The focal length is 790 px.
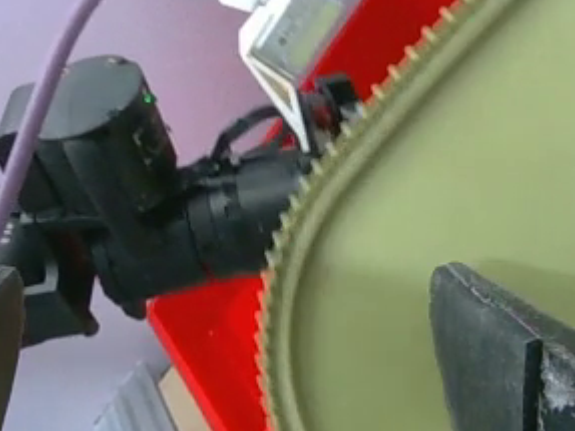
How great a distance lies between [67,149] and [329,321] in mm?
188

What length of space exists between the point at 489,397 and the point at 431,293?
0.035 m

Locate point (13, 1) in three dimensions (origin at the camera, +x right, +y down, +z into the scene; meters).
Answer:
(-0.263, -0.205, 0.729)

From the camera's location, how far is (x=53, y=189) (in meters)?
0.340

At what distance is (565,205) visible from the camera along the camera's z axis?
0.499ft

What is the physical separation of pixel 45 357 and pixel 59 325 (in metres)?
0.558

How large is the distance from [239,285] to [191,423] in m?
0.153

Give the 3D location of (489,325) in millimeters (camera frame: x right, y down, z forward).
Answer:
(29, 16, 118)

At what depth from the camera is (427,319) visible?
0.516ft

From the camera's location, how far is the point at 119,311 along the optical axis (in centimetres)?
90.6

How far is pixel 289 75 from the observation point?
333 mm

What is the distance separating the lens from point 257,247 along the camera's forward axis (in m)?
0.364

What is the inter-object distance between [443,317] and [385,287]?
1.8 centimetres

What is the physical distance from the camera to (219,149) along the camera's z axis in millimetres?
391

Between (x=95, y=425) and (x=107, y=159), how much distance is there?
2.323 ft

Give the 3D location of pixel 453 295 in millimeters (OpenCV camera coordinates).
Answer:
(28, 14, 137)

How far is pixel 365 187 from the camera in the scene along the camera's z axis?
0.521 ft

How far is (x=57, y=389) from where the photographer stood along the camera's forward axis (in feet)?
3.003
